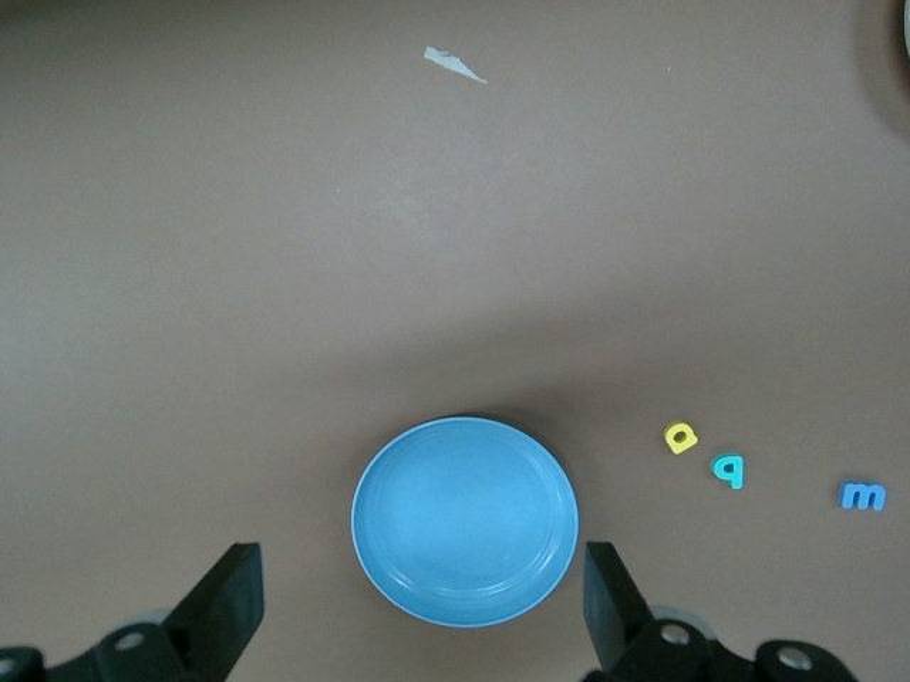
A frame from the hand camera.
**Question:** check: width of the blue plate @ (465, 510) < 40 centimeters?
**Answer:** Yes

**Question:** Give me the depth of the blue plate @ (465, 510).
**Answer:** ~49.6 centimeters

